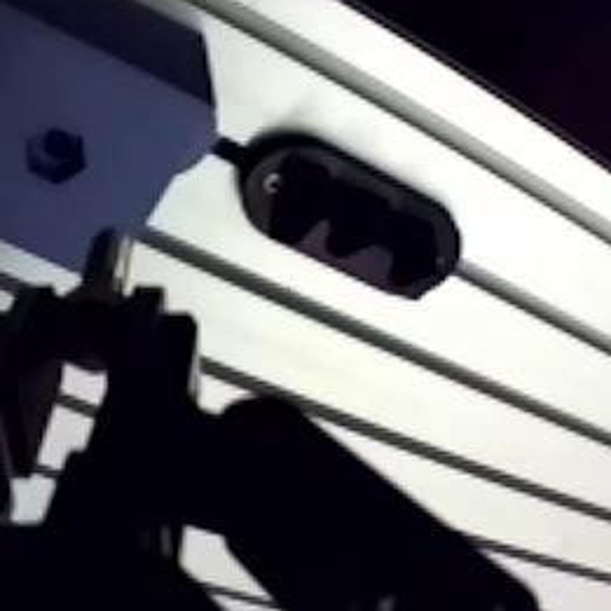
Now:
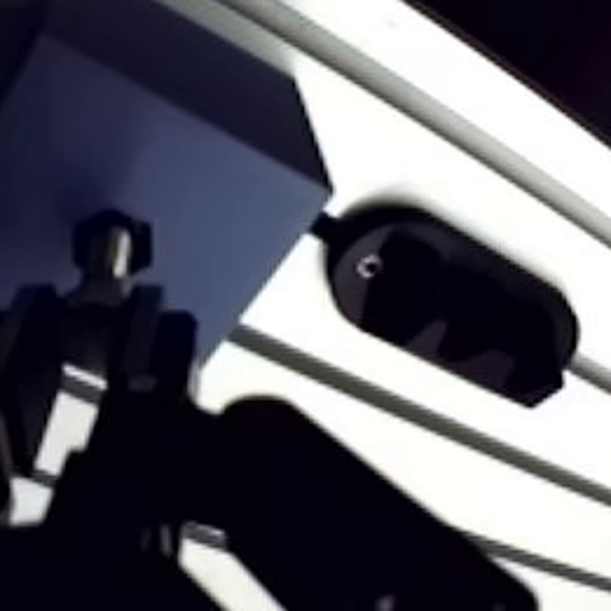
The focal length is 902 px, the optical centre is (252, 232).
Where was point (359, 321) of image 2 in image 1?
[267, 230]
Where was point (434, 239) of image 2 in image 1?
[323, 160]
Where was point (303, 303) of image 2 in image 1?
[215, 214]
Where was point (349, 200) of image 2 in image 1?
[253, 130]
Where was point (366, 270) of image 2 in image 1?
[270, 187]
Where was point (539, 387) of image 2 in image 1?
[419, 280]
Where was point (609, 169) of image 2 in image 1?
[473, 99]
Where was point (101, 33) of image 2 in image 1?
[42, 0]
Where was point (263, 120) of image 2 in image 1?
[165, 59]
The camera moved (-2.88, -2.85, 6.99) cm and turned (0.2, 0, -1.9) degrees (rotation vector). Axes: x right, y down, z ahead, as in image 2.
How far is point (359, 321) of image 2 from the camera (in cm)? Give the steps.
In image 1: (267, 230)
Lens distortion: small
Corrected for the turn = (267, 230) rotated by (-0.2, 0, 1.9) degrees = (267, 234)
Parallax in x = 267 - 359 = -92 px
Pixels from centre = 267 - 252 = 15 px
Depth = (focal length * move right - pixels from centre * move ahead) / parallax = (902 * (-2.88) - 15 * 6.99) / (-92) = (-2597.76 - 104.85) / (-92) = -2702.61 / (-92) = 29.4 cm
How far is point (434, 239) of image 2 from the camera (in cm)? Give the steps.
In image 1: (323, 160)
Lens distortion: small
Corrected for the turn = (323, 160) rotated by (-0.2, 0, 1.9) degrees = (325, 166)
Parallax in x = 325 - 434 = -109 px
Pixels from centre = 325 - 252 = 73 px
Depth = (focal length * move right - pixels from centre * move ahead) / parallax = (902 * (-2.88) - 73 * 6.99) / (-109) = (-2597.76 - 510.27) / (-109) = -3108.03 / (-109) = 28.5 cm
